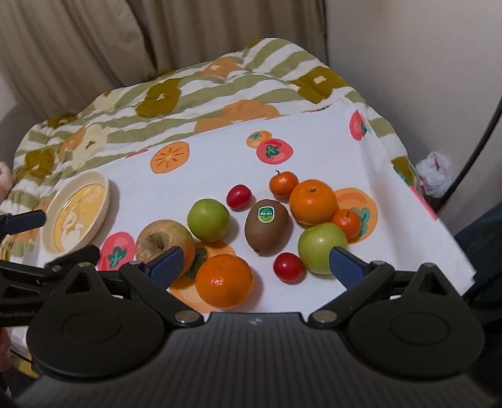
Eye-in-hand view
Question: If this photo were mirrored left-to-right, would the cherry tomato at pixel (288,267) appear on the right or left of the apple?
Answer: left

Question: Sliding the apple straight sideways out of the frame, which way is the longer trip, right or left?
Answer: right

